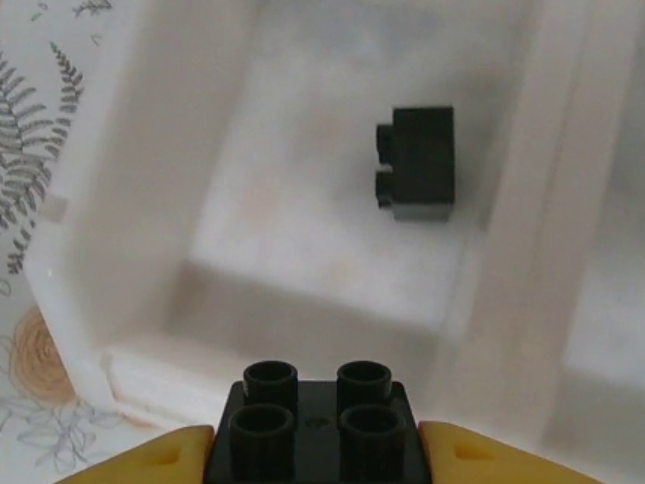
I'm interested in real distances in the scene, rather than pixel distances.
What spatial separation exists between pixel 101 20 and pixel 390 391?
222 millimetres

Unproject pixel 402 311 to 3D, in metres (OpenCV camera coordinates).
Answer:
(0.028, 0.025, 0.208)

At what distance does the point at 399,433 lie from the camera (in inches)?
3.03

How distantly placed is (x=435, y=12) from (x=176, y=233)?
12.6 cm

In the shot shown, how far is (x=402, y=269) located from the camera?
0.689 ft

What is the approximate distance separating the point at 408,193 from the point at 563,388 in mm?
84

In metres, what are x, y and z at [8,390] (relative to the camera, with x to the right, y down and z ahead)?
(-0.125, 0.059, 0.228)

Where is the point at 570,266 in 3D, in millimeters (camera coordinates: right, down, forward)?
(54, 5, 129)

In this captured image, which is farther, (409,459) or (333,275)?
(333,275)

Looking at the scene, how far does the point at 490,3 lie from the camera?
0.658ft

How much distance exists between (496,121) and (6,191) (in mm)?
199

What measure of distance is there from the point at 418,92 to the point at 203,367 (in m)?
0.125

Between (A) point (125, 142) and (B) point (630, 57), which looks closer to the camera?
(B) point (630, 57)

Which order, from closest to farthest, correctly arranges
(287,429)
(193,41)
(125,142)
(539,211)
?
(287,429)
(539,211)
(125,142)
(193,41)

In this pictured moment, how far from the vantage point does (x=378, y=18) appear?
22.4cm

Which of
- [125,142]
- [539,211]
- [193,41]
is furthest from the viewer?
[193,41]

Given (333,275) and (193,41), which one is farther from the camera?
(333,275)

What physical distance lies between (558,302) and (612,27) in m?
0.065

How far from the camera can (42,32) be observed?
250 millimetres

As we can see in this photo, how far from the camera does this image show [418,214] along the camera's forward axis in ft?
0.642

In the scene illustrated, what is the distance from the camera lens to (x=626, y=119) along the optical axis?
8.06 inches

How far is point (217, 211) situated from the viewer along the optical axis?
0.223 m

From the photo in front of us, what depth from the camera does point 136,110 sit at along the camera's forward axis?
0.164m
